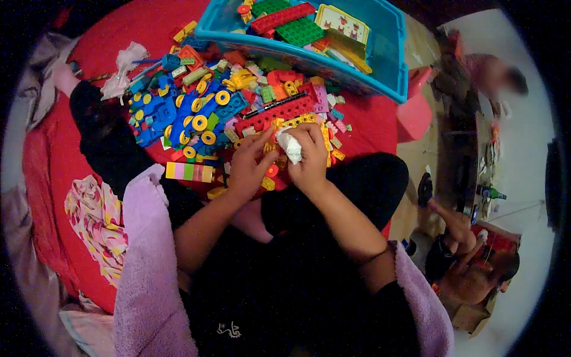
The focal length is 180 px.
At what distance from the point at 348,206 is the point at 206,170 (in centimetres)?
27.1

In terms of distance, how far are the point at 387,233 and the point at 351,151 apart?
0.310m

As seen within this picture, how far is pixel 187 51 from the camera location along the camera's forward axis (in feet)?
0.924

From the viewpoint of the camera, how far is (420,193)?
131.8 centimetres

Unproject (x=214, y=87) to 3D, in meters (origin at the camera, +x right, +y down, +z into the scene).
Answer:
(-0.133, -0.198, 0.312)

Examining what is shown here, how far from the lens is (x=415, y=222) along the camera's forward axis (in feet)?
4.637

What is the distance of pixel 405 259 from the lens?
24.9 centimetres

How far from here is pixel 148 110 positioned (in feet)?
0.970

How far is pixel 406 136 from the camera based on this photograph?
742 mm

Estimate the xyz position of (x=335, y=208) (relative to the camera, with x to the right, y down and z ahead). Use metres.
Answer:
(0.093, 0.038, 0.302)

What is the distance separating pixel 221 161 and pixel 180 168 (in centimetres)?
8.9

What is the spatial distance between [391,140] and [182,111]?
0.533 meters

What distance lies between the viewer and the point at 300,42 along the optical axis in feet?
0.986

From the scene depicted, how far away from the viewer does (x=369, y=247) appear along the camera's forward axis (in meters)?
0.289

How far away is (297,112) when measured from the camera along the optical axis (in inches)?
13.60

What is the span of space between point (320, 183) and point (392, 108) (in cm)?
37.3

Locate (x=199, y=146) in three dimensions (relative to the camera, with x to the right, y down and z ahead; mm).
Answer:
(-167, -81, 345)
